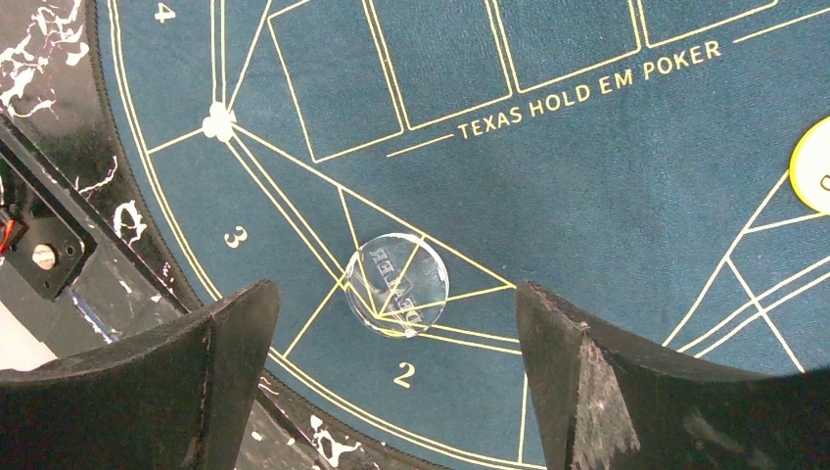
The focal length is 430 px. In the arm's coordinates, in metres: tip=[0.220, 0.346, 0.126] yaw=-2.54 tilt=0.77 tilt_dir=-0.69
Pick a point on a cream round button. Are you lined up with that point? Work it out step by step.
Cream round button: pixel (810, 156)
Going straight down, the gripper lands at: (446, 245)
Error right in the picture ~ 0.174 m
Error up in the picture ~ 0.048 m
Picture right, in the arm's axes = (cos(yaw), sin(yaw)) = (cos(-2.54), sin(-2.54)) = (-0.824, -0.566)
Picture up, in the arm's axes = (-sin(yaw), cos(yaw)) = (0.566, -0.824)
Move = error right * picture right + error up * picture up = 0.174 * (-0.824, -0.566) + 0.048 * (0.566, -0.824) = (-0.116, -0.138) m
Target = tip + move = (0.220, 0.346) + (-0.116, -0.138) = (0.104, 0.208) m
Distance to move = sqrt((-0.116)**2 + (-0.138)**2) = 0.180 m
Lined up (within 0.02 m)? 0.180 >= 0.02, so no
